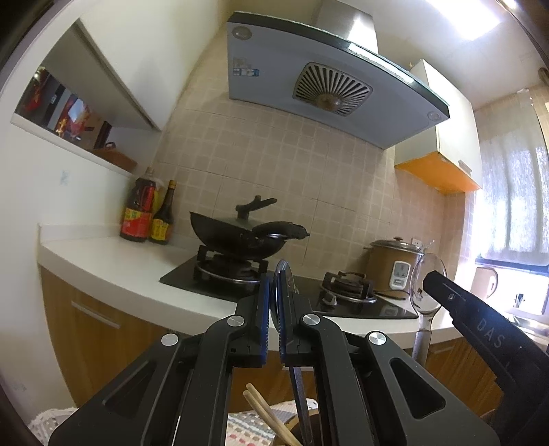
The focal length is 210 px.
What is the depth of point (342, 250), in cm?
100.5
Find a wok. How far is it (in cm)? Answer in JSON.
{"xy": [239, 237], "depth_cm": 52.2}
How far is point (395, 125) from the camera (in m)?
0.798
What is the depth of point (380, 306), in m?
0.602
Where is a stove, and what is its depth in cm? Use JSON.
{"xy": [214, 274], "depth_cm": 55.3}
